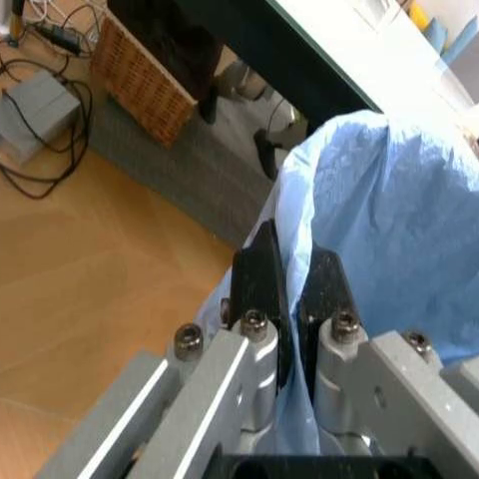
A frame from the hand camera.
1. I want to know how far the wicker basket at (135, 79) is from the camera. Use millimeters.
929 millimeters
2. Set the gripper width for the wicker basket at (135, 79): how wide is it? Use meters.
0.172 meters
